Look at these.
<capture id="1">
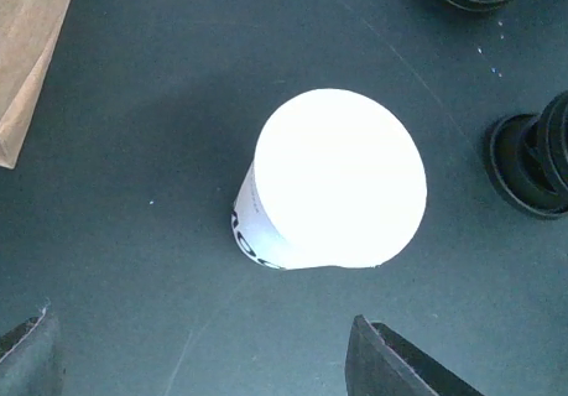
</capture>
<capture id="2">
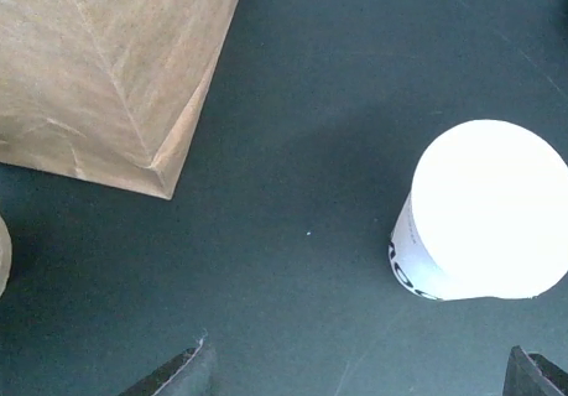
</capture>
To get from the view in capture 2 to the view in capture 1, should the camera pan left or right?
right
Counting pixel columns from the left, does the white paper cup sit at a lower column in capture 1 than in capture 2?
yes
